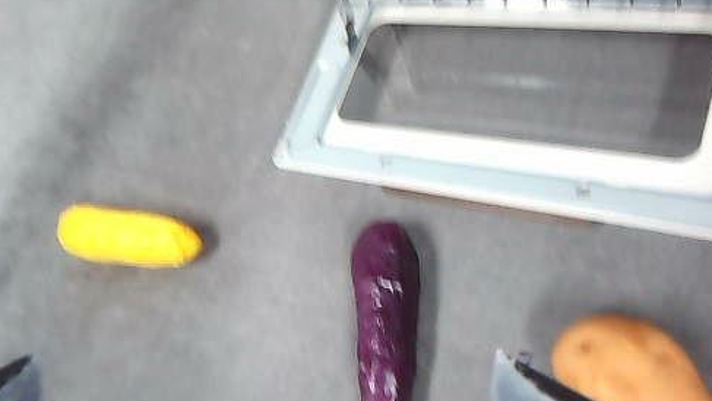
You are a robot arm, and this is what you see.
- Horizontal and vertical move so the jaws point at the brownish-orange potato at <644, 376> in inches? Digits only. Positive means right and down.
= 7.0, 4.0
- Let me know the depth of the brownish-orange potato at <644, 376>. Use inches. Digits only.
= 12.6
